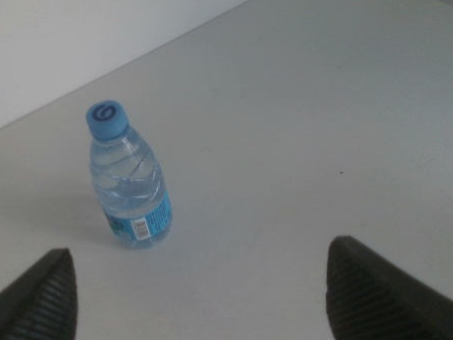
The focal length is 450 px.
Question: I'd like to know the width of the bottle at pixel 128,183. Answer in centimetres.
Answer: 5.8 cm

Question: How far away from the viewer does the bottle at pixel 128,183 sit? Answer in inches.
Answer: 15.0 in

